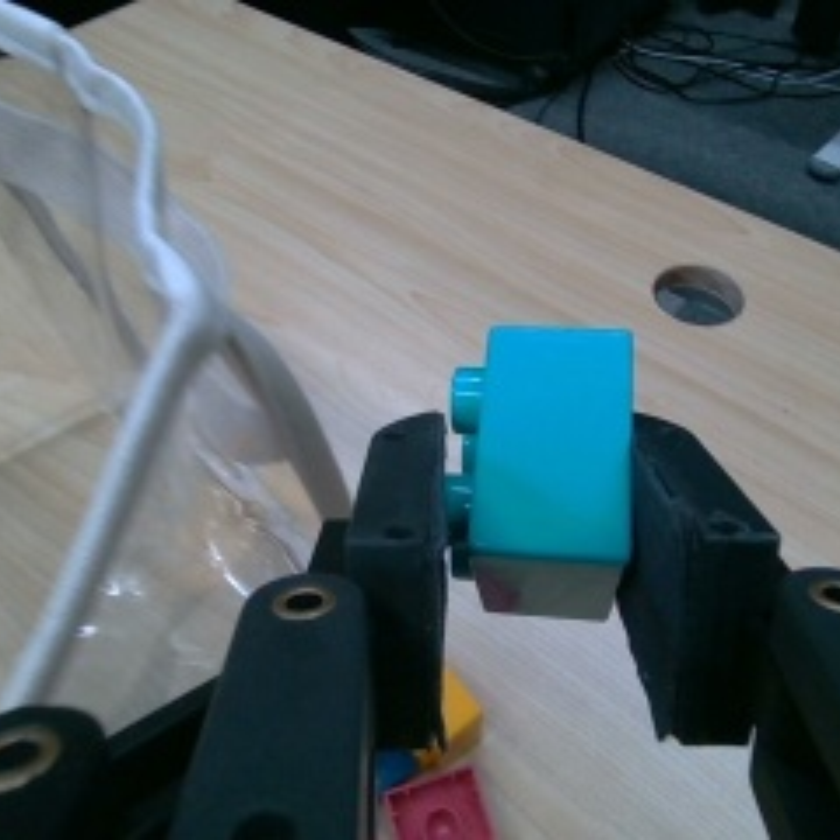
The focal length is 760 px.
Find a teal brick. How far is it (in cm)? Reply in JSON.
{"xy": [551, 470], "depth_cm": 9.6}
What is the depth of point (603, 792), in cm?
26.2
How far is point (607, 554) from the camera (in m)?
0.091
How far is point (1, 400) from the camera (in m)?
0.373
